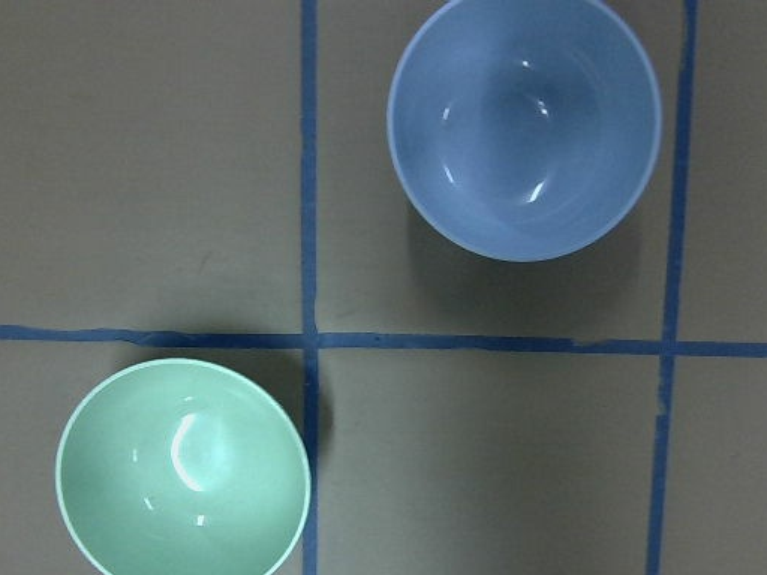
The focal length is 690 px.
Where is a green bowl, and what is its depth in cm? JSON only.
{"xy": [183, 479], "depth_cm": 47.6}
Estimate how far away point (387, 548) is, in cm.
49.0
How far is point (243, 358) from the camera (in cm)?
47.3
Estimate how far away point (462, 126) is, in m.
0.43
